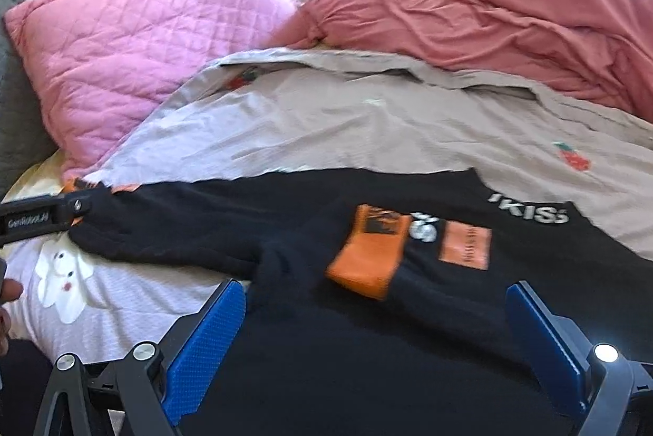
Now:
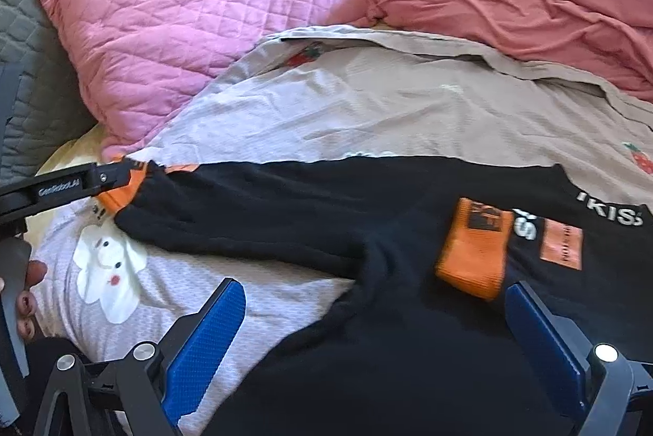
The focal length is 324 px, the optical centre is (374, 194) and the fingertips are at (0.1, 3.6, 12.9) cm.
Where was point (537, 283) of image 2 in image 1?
[432, 283]
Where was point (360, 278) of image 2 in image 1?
[255, 280]
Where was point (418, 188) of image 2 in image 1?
[324, 198]
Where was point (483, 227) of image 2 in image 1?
[379, 231]
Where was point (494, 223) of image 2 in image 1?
[389, 227]
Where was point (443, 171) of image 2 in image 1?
[350, 181]
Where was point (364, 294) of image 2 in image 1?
[258, 294]
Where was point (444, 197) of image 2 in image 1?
[347, 204]
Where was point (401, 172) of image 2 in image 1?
[310, 184]
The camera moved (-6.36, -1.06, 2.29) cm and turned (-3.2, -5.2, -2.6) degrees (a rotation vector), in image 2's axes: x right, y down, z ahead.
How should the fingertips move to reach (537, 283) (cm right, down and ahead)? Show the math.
Match in image 1: (432, 283)
Lens distortion: too large to triangulate
Depth by eye ≈ 23.2 cm
Right of the camera ≈ 13.2 cm
Down from the camera ≈ 7.2 cm
From the fingertips = (right, down, depth) - fingertips = (13.2, 7.2, 23.2) - (0.1, 3.6, 12.9) = (13.1, 3.6, 10.3) cm
If I closed now, would that point be between the fingertips? no
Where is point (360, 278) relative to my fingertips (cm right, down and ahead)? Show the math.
Match in image 1: (255, 280)
Lens distortion: too large to triangulate
Depth by eye ≈ 22.5 cm
Right of the camera ≈ -1.0 cm
Down from the camera ≈ 6.0 cm
From the fingertips = (right, down, depth) - fingertips = (-1.0, 6.0, 22.5) - (0.1, 3.6, 12.9) = (-1.1, 2.4, 9.6) cm
If I closed now, would that point be between the fingertips? no
